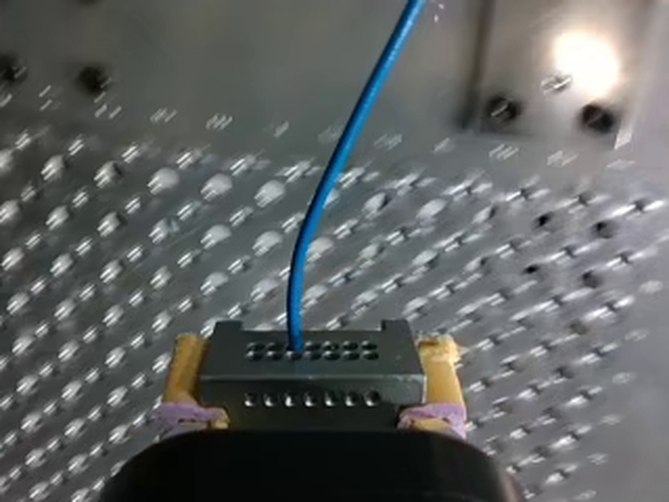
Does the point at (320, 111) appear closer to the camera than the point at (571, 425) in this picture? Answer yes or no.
yes
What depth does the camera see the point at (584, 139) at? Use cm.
21.6 centimetres
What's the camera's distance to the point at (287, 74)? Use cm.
21.5 centimetres
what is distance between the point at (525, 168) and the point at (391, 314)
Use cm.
7.3 centimetres
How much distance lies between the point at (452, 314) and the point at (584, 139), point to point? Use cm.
7.8 centimetres
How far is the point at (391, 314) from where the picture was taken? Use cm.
24.7 centimetres
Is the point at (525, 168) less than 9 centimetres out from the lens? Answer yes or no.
no
